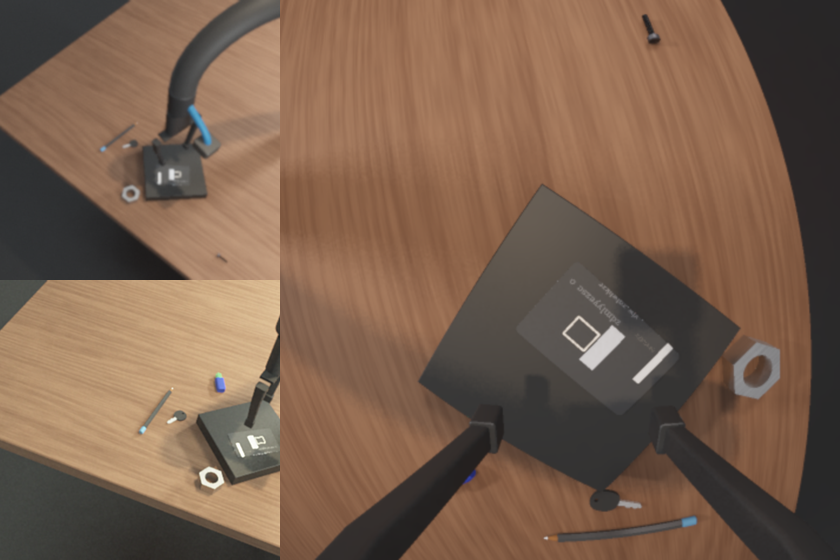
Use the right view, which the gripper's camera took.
the key at (609, 501) horizontal side vs hand:
right
the nut at (761, 371) offset left or right of the gripper:
5.4 inches to the right
fingers to the key at (609, 501) forward along the gripper's axis:
3.2 inches
left-right and up-down from the tool axis to the pencil at (623, 530):
1.8 inches to the right and 6.7 inches down
hand lateral shift for the bolt at (650, 31):
2.2 inches to the right
